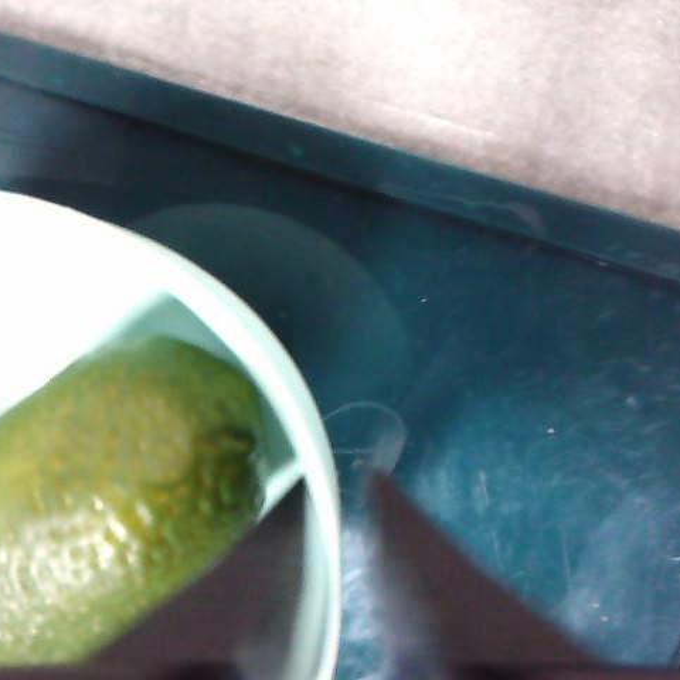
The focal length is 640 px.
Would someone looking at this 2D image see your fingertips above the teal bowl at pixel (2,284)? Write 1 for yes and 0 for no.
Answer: 0
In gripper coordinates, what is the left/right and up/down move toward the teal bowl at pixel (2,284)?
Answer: 7.2 centimeters to the left, 3.4 centimeters up
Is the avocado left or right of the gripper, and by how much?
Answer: 4.2 centimeters to the left
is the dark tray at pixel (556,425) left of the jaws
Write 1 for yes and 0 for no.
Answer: 0
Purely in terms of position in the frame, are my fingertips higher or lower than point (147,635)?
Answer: higher
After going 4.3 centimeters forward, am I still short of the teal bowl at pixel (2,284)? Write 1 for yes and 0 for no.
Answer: 0
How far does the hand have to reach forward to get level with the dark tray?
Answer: 1.9 centimeters
